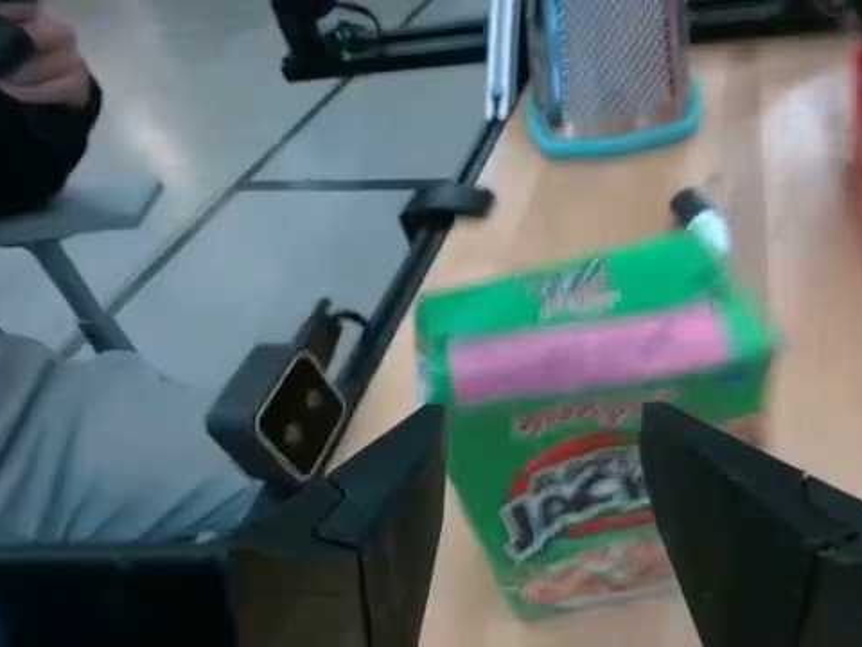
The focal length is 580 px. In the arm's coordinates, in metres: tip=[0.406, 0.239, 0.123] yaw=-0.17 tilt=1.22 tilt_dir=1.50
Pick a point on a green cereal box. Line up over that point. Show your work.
Green cereal box: pixel (613, 331)
Where the gripper would land: below the image
Error right in the image ≈ 0.016 m
Error up in the image ≈ 0.020 m
Image right, in the arm's axes = (cos(yaw), sin(yaw)) = (cos(-0.17), sin(-0.17)) = (0.986, -0.169)
Image up, in the arm's axes = (-sin(yaw), cos(yaw)) = (0.169, 0.986)
Move = error right × image right + error up × image up = 0.016 × (0.986, -0.169) + 0.020 × (0.169, 0.986) = (0.019, 0.017) m
Target = tip + move = (0.406, 0.239) + (0.019, 0.017) = (0.425, 0.256) m
Length of the move = √(0.019² + 0.017²) = 0.025 m
Lined up already (within 0.02 m)? 0.025 ≥ 0.02, so no
